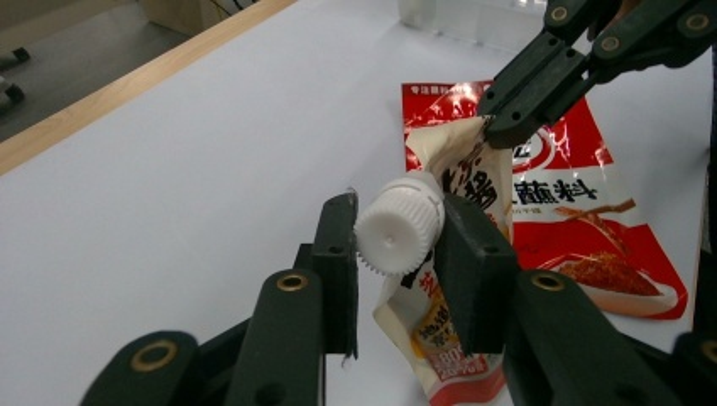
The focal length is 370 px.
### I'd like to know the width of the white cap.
1.8 cm

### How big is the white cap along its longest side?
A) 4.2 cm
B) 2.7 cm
B)

